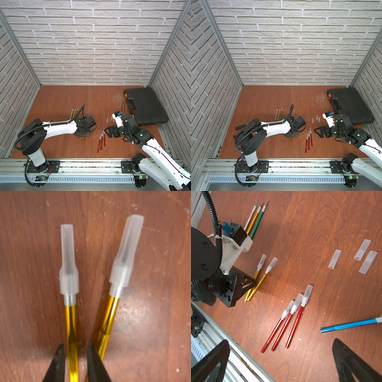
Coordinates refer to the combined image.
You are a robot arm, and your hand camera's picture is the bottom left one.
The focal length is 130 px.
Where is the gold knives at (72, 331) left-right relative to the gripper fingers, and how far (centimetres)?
Left by 0.4 centimetres.
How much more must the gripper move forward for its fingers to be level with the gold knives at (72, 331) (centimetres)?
0.7 centimetres.
